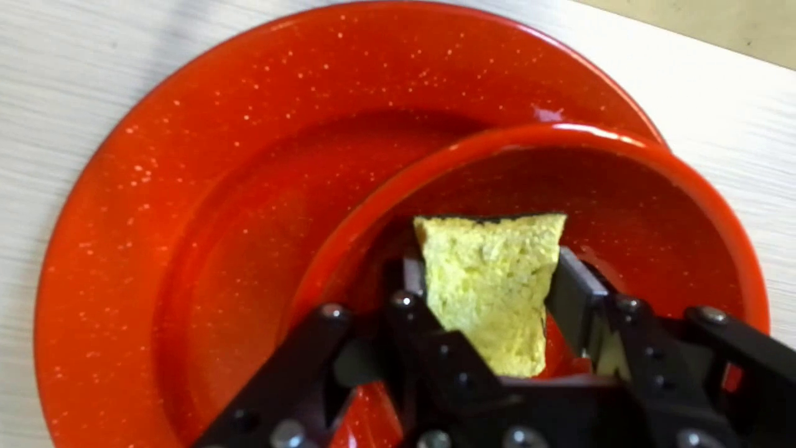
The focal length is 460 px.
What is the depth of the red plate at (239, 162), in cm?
16.1
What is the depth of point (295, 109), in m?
0.161
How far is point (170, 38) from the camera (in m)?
0.165
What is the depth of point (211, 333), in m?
0.183
